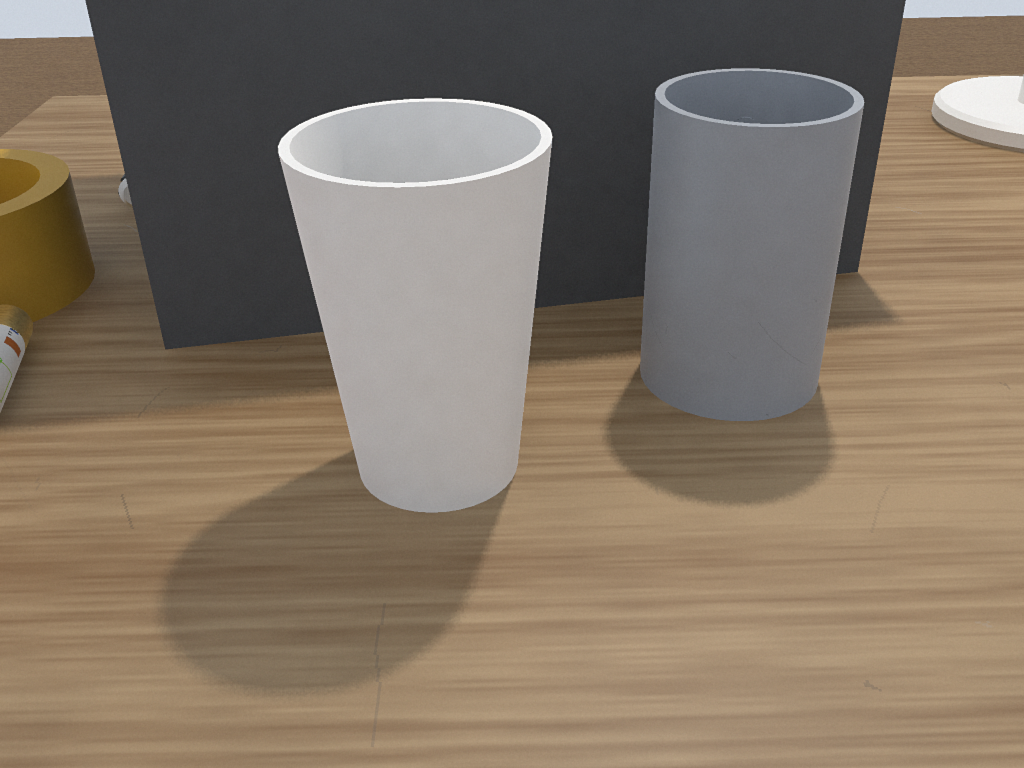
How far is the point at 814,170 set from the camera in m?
0.310

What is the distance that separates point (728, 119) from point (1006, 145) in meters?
0.306

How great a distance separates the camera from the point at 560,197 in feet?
1.338

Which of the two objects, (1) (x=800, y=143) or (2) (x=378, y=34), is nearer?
(1) (x=800, y=143)

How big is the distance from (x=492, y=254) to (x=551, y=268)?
0.517 ft

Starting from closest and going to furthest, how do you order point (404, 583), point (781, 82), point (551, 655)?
1. point (551, 655)
2. point (404, 583)
3. point (781, 82)

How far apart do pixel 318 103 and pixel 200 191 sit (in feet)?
0.181

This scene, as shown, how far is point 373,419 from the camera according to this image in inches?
11.78

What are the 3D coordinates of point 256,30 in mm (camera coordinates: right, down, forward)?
(-89, -123, 352)

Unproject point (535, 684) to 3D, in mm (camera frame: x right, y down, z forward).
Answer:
(6, 76, 257)

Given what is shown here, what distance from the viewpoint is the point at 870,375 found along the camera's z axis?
0.380 metres

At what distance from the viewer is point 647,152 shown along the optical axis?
40.5 cm

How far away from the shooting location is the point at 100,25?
0.342 m

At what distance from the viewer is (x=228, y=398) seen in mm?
375

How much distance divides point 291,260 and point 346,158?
0.329 ft

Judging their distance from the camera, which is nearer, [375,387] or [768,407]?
[375,387]

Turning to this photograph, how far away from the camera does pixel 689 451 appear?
341mm
